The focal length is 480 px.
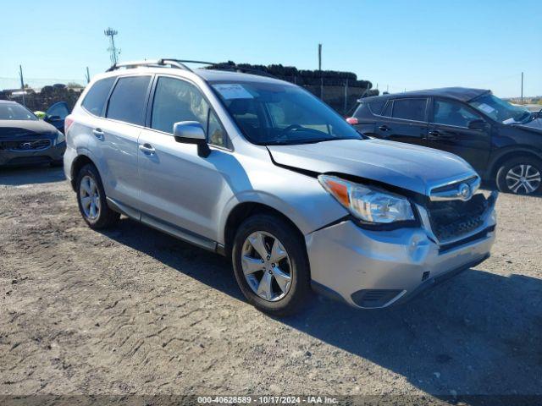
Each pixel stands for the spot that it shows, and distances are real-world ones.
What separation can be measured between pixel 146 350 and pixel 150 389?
42 cm

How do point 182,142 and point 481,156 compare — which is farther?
point 481,156

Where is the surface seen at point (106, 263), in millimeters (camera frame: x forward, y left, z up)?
(4605, 1591, -585)

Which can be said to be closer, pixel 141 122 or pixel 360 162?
pixel 360 162

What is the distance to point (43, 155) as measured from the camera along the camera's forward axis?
9.92m

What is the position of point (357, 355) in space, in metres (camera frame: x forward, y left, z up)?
(3.07, -0.56, -0.98)

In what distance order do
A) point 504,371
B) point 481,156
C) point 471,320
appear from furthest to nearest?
1. point 481,156
2. point 471,320
3. point 504,371

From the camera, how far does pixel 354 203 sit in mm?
2938

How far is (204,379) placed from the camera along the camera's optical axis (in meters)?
2.79

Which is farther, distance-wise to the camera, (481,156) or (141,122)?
(481,156)

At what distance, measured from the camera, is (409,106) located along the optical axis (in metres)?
8.41

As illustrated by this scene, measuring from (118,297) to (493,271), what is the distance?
333 centimetres

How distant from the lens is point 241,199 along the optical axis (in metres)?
3.47

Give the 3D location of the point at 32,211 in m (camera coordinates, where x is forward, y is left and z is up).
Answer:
(6.68, 3.34, -0.11)

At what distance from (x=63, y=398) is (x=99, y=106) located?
3563 millimetres

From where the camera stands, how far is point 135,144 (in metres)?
4.50

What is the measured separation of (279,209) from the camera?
10.5 feet

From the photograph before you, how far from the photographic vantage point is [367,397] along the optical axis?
266cm

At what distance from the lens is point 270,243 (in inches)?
135

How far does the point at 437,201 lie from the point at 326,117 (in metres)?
1.77

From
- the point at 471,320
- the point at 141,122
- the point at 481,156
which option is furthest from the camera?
the point at 481,156

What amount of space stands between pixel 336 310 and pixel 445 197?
1.18 metres

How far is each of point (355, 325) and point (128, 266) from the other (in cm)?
225
